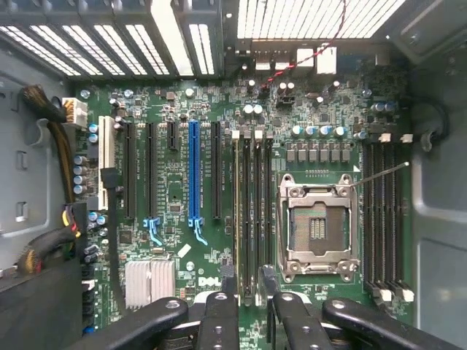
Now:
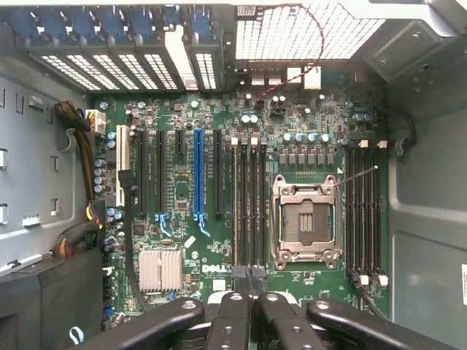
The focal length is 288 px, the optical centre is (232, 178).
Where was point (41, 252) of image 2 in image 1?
[2, 267]
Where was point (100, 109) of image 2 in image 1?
[81, 98]
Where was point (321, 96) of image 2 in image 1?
[335, 83]
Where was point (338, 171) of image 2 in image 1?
[355, 170]
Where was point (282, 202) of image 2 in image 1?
[290, 205]
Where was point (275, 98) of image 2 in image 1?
[282, 85]
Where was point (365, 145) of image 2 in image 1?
[387, 139]
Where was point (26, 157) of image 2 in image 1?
out of view
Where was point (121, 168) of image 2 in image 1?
[104, 166]
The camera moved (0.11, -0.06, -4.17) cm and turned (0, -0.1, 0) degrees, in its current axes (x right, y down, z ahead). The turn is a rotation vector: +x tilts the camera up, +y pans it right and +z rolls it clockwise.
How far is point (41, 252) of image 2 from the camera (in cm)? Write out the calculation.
In image 1: (2, 267)
Lens distortion: small
With the camera's turn undone = (2, 267) rotated by (0, 0.1, 0) degrees = (3, 267)
Shift in x = 3 - 41 = -38 px
Pixels from centre = 3 - 232 = -229 px
Depth = (focal length × move right - pixels from centre × move ahead) / shift = (288 × 0.11 - (-229) × (-4.17)) / (-38) = (31.68 - 954.93) / (-38) = -923.25 / (-38) = 24.3 cm
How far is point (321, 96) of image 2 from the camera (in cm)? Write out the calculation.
In image 1: (335, 83)
Lens distortion: small
With the camera's turn undone = (335, 83) rotated by (0, 0.1, 0) degrees = (336, 83)
Shift in x = 336 - 321 = 15 px
Pixels from centre = 336 - 232 = 104 px
Depth = (focal length × move right - pixels from centre × move ahead) / shift = (288 × 0.11 - 104 × (-4.17)) / 15 = (31.68 - (-433.68)) / 15 = 465.36 / 15 = 31.0 cm
